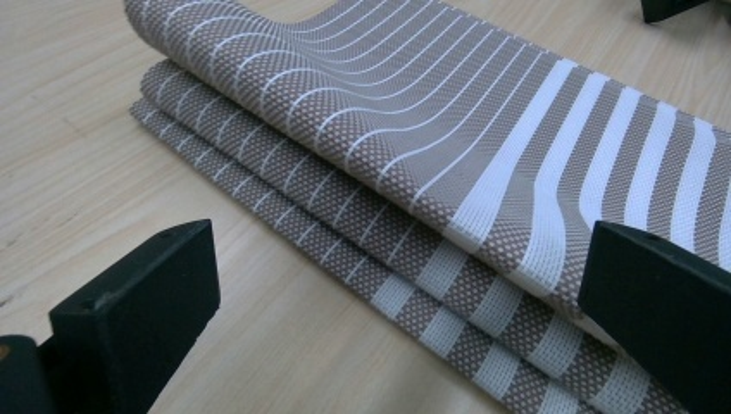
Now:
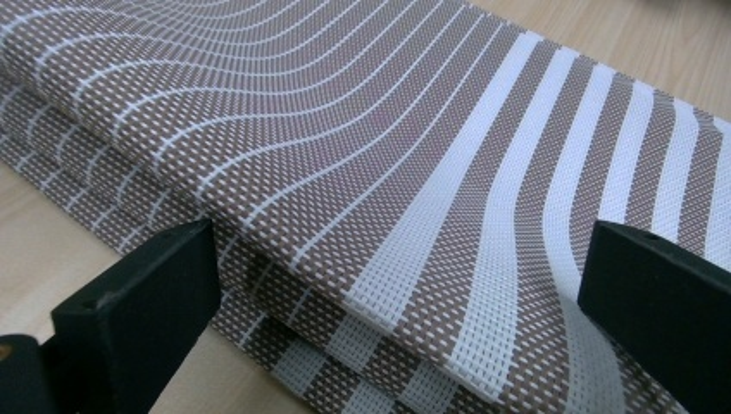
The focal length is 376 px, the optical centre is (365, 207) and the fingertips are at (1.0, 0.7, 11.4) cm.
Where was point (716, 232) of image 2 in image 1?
[728, 226]
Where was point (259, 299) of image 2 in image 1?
[367, 242]
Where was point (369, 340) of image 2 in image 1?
[454, 267]
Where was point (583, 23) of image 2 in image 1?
[613, 52]
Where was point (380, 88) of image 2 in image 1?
[442, 101]
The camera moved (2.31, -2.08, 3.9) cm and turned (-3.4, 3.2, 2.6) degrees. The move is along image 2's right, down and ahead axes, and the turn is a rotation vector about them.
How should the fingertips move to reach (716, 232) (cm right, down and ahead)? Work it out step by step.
Match in image 1: (728, 226)
Lens distortion: small
With the camera's turn undone = (728, 226) rotated by (3.4, -3.2, -2.6) degrees = (689, 188)
Parallax in y = 188 − 232 = -44 px
Pixels from centre = 188 − 207 = -19 px
Depth = (focal length × move down − pixels from centre × move ahead) / parallax = (376 × (-2.08) − (-19) × 3.9) / (-44) = (-782.08 − (-74.1)) / (-44) = -707.98 / (-44) = 16.1 cm
Right of the camera ≈ 15.2 cm
Down from the camera ≈ 1.1 cm
Offset = (right, down, depth) − fingertips = (15.2, 1.1, 16.1) − (1.0, 0.7, 11.4) = (14.2, 0.4, 4.7) cm
Between the fingers? no
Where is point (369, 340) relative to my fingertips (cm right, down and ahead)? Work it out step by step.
Match in image 1: (454, 267)
Lens distortion: small
With the camera's turn undone = (454, 267) rotated by (3.4, -3.2, -2.6) degrees = (434, 240)
Parallax in y = 240 − 340 = -100 px
Pixels from centre = 240 − 207 = 33 px
Depth = (focal length × move down − pixels from centre × move ahead) / parallax = (376 × (-2.08) − 33 × 3.9) / (-100) = (-782.08 − 128.7) / (-100) = -910.78 / (-100) = 9.1 cm
Right of the camera = (x − centre x) × depth / focal length = (369 − 365) × 9.1 / 376 = 0.1 cm
Down from the camera = (y − centre y) × depth / focal length = (340 − 207) × 9.1 / 376 = 3.2 cm
Offset = (right, down, depth) − fingertips = (0.1, 3.2, 9.1) − (1.0, 0.7, 11.4) = (-0.9, 2.5, -2.3) cm
Between the fingers? maybe
